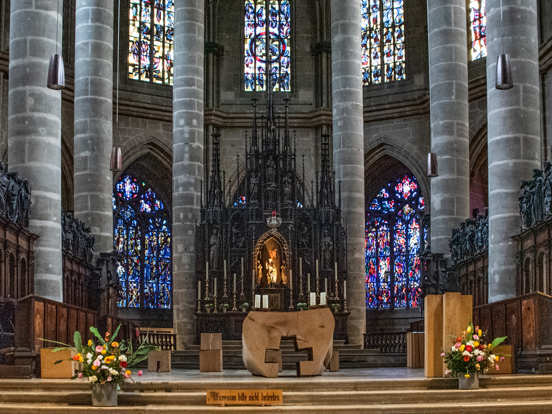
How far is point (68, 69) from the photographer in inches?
1148

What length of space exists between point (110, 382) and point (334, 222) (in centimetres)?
1447

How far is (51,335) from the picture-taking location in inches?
501

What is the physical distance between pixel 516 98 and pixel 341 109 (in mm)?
10129

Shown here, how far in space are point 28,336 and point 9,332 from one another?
2298 millimetres

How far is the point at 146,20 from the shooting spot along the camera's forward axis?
33042 mm

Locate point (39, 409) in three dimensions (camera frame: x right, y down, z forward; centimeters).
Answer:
(-256, 219, 925)

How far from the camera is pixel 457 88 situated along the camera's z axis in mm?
22326

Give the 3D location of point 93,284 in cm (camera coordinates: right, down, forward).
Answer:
(-456, 193, 2135)

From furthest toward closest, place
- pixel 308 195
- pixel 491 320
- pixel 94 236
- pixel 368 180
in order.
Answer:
pixel 368 180, pixel 308 195, pixel 94 236, pixel 491 320

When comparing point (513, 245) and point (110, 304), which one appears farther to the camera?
point (110, 304)

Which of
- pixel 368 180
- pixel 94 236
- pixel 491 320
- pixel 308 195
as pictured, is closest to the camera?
pixel 491 320

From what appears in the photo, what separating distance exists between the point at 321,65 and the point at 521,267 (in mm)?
19797

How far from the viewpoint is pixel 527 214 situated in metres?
15.0

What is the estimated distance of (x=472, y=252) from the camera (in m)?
19.5

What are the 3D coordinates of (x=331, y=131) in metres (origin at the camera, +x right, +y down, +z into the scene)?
(2.18, -2.96, 33.29)

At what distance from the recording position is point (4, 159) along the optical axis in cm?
2646

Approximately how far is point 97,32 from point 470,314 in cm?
1464

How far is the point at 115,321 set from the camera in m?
17.1

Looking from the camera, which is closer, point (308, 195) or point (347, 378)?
point (347, 378)

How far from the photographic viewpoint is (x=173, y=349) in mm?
21664

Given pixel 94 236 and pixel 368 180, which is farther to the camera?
pixel 368 180

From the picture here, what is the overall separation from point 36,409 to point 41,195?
7.02m
